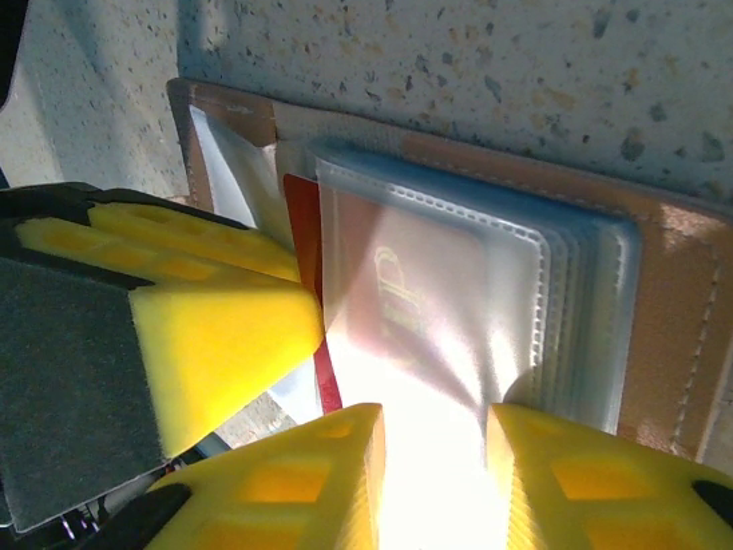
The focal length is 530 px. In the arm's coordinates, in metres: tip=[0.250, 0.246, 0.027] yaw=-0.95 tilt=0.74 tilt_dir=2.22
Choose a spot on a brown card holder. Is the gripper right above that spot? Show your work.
Brown card holder: at (700, 248)
Spot straight below the gripper: (461, 408)
Error right in the picture ≈ 0.031 m
Error up in the picture ≈ 0.040 m
Picture right, in the arm's axes = (cos(yaw), sin(yaw)) = (cos(-0.95), sin(-0.95)) = (0.582, -0.813)
Picture up, in the arm's axes = (-sin(yaw), cos(yaw)) = (0.813, 0.582)
Move = error right × picture right + error up × picture up = 0.031 × (0.582, -0.813) + 0.040 × (0.813, 0.582) = (0.051, -0.002) m
New position = tip + move = (0.250, 0.246) + (0.051, -0.002) = (0.301, 0.244) m
Distance to move = √(0.051² + (-0.002)²) = 0.051 m
Lined up (within 0.02 m)? 0.051 ≥ 0.02, so no
